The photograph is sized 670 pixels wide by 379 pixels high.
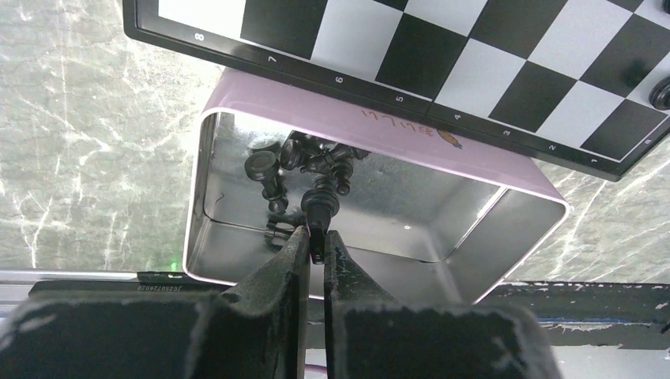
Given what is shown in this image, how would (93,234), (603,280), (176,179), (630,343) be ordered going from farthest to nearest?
(630,343)
(603,280)
(93,234)
(176,179)

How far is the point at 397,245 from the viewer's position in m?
0.262

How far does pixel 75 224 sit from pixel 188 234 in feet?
0.398

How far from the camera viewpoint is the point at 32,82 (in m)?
0.168

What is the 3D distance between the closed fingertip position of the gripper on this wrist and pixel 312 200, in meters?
0.014

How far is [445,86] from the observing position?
6.50 inches

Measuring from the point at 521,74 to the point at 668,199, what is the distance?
18.7cm

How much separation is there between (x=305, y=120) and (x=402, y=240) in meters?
0.147

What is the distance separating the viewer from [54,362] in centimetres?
3.0

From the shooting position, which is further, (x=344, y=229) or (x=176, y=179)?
(x=344, y=229)

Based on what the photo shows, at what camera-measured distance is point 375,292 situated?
7.6 cm

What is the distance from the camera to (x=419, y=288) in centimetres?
25.9

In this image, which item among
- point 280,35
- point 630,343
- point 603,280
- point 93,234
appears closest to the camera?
point 280,35

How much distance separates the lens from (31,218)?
0.745 ft

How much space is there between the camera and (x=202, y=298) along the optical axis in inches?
1.34

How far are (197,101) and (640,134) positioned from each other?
0.245 metres

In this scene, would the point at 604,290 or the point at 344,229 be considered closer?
the point at 344,229

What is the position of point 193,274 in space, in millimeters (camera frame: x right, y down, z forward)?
(-79, 47, 191)

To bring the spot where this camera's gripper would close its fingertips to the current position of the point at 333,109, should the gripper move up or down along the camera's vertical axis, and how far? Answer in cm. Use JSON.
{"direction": "up", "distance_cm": 5.6}

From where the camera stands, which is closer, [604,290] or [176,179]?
[176,179]

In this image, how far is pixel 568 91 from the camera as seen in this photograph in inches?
6.69

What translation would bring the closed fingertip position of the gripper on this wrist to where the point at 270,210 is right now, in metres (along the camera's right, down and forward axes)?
(-0.034, -0.005, 0.069)

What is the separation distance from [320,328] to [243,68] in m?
0.139

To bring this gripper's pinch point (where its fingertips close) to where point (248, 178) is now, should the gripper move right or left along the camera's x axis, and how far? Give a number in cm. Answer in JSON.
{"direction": "left", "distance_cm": 4.6}

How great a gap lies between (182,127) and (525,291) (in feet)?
1.050

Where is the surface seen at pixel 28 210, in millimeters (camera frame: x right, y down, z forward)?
(-202, 12, 222)

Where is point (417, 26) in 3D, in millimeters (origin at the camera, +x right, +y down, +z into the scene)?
(36, -71, 146)
